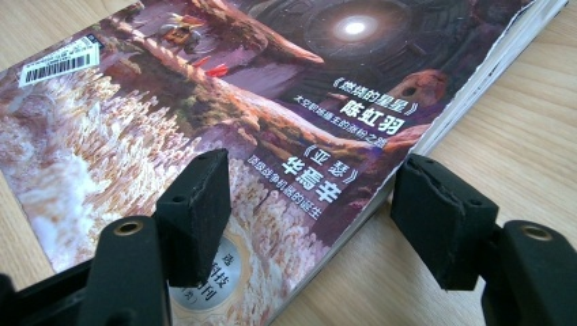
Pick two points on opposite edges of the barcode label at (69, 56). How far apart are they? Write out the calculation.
Physical size ≈ 4.5 cm
Edges: (22, 71), (101, 47)
Apparent size = sqrt((101 - 22)^2 + (71 - 47)^2) = 83 px
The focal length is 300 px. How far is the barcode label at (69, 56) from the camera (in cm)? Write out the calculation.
Depth = focal length * physical size / apparent size = 300 * 4.5 / 83 = 16.3 cm
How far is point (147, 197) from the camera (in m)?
0.099
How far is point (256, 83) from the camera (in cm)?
13.1
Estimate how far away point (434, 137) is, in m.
0.101
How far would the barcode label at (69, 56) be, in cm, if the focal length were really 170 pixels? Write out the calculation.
Depth = focal length * physical size / apparent size = 170 * 4.5 / 83 = 9.2 cm
